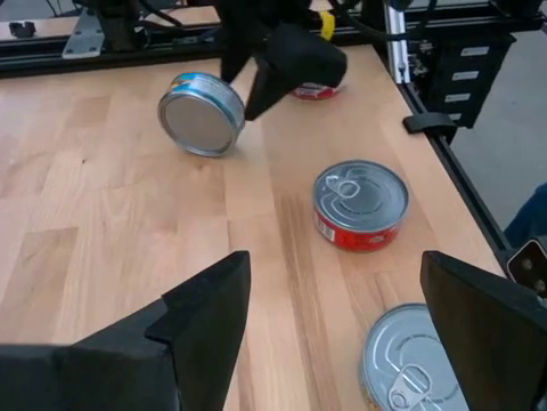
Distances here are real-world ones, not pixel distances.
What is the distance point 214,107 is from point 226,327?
1.011ft

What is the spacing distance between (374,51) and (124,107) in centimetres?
36.4

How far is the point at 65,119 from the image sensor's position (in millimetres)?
476

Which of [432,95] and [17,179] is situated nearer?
[17,179]

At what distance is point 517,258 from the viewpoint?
280mm

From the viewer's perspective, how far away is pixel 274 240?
34.0 cm

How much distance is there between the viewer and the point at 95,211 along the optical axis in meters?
0.377

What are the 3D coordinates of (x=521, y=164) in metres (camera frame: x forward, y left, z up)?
(1.510, -1.073, 0.175)

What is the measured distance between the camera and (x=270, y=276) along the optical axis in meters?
0.316

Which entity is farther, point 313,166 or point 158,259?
point 313,166

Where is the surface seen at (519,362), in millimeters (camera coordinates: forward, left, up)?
(63, -45, -29)

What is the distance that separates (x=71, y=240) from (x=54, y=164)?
115 millimetres

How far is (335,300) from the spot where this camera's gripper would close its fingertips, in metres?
0.200

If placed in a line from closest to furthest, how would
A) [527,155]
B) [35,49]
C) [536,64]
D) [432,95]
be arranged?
1. [35,49]
2. [432,95]
3. [527,155]
4. [536,64]

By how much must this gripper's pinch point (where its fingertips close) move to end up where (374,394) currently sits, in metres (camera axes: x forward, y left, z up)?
(0.115, -0.044, -0.097)

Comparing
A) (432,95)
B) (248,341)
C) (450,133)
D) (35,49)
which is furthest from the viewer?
(432,95)

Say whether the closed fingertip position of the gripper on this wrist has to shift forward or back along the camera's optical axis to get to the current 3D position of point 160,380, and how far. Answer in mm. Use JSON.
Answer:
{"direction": "back", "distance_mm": 52}

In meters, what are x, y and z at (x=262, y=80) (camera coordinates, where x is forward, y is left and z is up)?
(0.328, 0.009, 0.110)

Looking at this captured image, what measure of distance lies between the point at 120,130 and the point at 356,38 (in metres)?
0.367

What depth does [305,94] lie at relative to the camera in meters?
0.473

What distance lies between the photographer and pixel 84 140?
448mm

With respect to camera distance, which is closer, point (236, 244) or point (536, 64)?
point (236, 244)

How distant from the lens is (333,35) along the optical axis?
0.550 metres

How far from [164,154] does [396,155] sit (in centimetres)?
25.8

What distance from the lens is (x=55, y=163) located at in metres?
0.425

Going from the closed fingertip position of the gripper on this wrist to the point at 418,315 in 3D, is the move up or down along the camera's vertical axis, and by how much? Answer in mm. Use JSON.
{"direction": "down", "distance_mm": 57}

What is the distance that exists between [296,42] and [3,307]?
31.5cm
